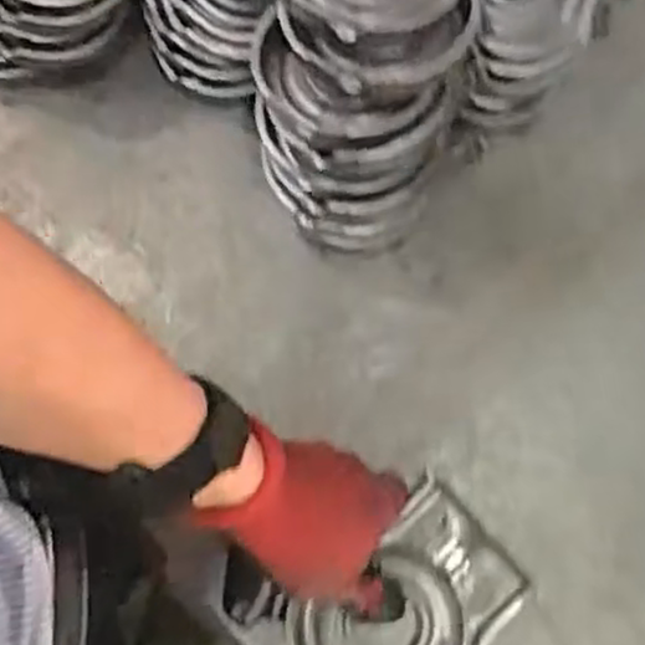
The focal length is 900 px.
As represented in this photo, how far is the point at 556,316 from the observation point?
0.563 metres

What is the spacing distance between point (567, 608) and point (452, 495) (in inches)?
3.47

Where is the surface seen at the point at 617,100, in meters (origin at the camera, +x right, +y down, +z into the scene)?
(0.200, -0.151, 0.593)

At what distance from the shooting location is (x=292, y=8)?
46.3cm

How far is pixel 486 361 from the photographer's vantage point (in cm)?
55.0

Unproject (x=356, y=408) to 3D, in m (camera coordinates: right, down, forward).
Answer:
(0.021, 0.051, 0.549)

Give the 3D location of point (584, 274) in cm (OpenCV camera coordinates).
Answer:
(16.8, -3.1, 57.1)

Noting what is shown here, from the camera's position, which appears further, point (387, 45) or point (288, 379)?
point (288, 379)

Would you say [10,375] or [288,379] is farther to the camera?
[288,379]

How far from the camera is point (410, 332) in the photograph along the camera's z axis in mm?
555

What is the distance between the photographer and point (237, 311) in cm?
56.3

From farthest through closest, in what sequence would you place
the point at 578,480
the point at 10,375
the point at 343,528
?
the point at 578,480 > the point at 343,528 > the point at 10,375

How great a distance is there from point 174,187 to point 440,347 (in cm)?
20.3

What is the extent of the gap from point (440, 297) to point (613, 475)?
5.77 inches

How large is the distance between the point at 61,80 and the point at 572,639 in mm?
481

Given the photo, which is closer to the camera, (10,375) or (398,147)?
(10,375)

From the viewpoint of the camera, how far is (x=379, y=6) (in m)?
0.457

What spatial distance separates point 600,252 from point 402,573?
239mm

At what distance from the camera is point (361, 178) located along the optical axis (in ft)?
1.626

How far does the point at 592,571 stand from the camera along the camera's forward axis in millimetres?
518

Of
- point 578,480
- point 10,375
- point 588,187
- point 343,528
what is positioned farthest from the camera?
point 588,187

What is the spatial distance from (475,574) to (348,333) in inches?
6.19

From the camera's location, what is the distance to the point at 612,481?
0.531m
